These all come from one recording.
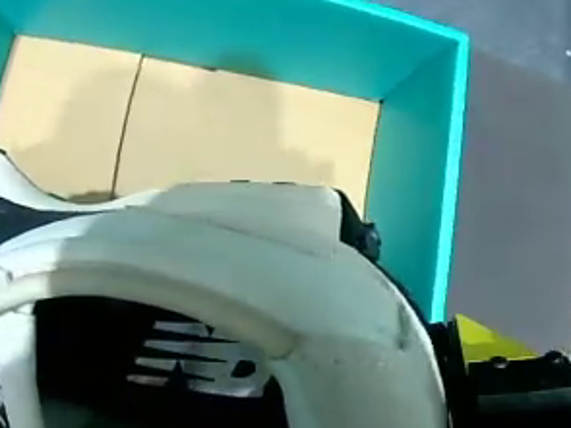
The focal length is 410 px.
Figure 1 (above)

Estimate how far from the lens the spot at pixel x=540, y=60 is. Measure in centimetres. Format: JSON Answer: {"answer_cm": 118.2}
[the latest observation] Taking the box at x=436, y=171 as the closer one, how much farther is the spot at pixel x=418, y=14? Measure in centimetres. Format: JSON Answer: {"answer_cm": 90.5}
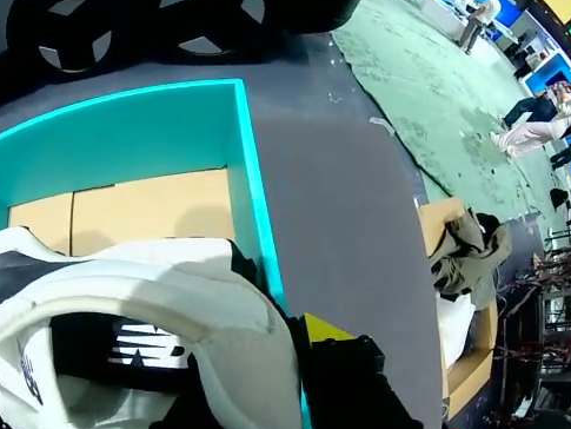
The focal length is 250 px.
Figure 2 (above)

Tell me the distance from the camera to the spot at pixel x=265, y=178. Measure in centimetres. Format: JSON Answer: {"answer_cm": 30.9}
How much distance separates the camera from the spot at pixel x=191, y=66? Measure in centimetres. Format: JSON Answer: {"answer_cm": 127.7}
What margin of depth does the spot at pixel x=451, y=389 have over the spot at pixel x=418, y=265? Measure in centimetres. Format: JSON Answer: {"answer_cm": 34.2}
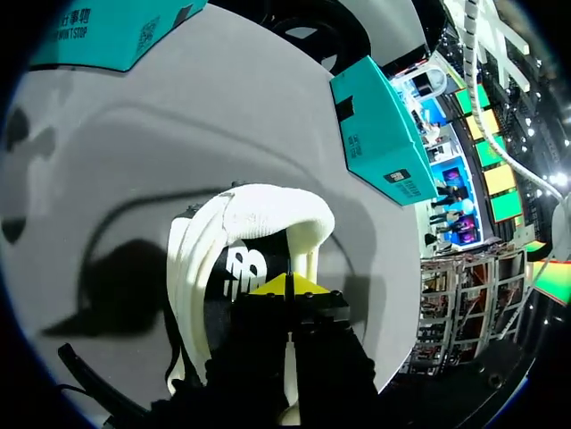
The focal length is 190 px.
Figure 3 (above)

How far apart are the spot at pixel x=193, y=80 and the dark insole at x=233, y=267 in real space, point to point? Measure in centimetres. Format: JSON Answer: {"answer_cm": 22.8}
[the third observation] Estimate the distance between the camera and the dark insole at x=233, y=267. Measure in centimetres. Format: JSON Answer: {"answer_cm": 11.3}
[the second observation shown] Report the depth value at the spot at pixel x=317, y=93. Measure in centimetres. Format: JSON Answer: {"answer_cm": 141.7}
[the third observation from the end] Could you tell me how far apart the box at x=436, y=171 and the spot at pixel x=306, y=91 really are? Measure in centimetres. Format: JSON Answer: {"answer_cm": 15.2}
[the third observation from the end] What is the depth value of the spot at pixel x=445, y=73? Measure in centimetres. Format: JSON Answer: {"answer_cm": 21.8}
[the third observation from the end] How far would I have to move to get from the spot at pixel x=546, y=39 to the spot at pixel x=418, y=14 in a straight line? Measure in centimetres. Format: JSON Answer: {"answer_cm": 54.7}
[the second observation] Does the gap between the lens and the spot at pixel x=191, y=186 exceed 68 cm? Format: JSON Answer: {"answer": false}
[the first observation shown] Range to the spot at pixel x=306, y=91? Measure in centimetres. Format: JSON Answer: {"answer_cm": 33.1}
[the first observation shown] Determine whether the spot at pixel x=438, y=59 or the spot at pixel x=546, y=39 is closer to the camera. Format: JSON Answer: {"answer": "spot at pixel x=438, y=59"}
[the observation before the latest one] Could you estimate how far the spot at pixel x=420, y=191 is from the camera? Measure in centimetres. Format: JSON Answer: {"answer_cm": 140.8}
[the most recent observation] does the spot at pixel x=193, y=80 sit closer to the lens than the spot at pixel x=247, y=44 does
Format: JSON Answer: {"answer": true}
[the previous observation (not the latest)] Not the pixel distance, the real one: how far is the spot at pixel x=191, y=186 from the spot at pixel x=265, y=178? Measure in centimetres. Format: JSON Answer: {"answer_cm": 9.2}
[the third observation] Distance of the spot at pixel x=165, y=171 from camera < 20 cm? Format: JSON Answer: {"answer": true}
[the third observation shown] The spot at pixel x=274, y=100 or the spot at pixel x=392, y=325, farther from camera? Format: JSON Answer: {"answer": "spot at pixel x=392, y=325"}
